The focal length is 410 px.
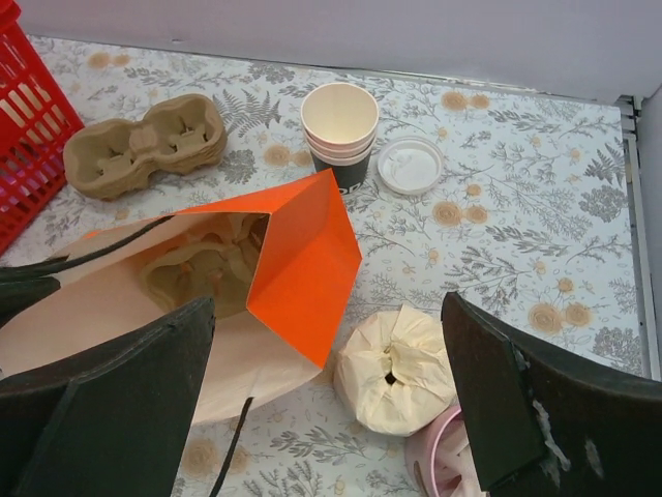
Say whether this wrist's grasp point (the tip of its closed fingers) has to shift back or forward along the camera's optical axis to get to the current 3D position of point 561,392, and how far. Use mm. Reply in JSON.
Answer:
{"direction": "back", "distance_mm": 77}

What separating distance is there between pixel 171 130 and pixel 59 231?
213 mm

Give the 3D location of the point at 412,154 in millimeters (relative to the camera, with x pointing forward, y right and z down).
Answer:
(593, 118, -143)

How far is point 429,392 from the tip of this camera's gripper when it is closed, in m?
0.25

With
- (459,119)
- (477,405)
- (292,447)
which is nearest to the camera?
(477,405)

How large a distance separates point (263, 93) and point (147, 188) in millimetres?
238

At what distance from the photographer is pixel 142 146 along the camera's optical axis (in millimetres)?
544

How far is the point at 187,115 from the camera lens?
1.911 ft

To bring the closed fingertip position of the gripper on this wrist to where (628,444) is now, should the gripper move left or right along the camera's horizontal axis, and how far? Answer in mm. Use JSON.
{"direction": "right", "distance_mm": 43}

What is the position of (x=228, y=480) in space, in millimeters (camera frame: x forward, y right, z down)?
(444, -114, 251)

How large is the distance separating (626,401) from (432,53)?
0.68m

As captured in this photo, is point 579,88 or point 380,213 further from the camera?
point 579,88

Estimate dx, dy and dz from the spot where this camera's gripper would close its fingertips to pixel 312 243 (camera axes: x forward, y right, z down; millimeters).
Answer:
(217, -15, -27)

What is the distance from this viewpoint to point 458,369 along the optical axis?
0.430 ft

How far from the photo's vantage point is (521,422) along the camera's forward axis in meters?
0.09

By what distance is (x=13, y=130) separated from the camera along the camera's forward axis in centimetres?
48.4

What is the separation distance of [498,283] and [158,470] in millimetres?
491

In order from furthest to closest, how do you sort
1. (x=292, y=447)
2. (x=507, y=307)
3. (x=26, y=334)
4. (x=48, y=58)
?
(x=48, y=58)
(x=507, y=307)
(x=292, y=447)
(x=26, y=334)

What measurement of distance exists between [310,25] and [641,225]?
563 millimetres

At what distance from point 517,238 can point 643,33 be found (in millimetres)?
326

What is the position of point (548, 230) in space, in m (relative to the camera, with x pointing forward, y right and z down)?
(0.546, 0.294, -0.031)

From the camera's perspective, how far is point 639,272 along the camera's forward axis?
52.1 cm

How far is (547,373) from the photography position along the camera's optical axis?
79mm

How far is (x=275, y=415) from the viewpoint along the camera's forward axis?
468 mm

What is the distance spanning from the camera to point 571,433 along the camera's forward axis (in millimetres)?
69

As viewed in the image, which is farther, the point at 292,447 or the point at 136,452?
the point at 292,447
